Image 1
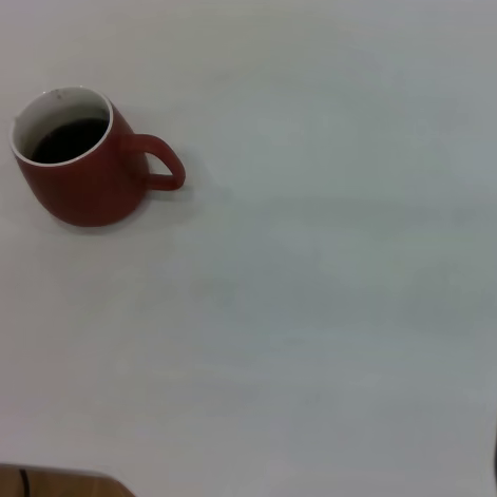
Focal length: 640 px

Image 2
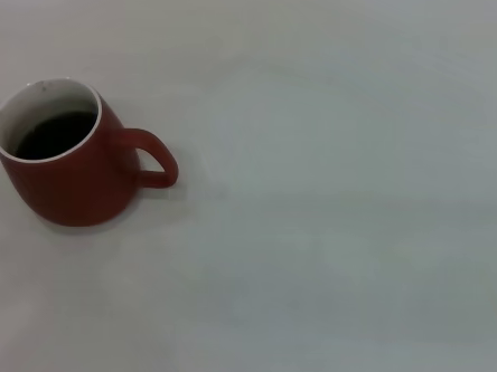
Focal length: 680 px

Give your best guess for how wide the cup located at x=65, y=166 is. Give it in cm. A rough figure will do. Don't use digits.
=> Nine centimetres
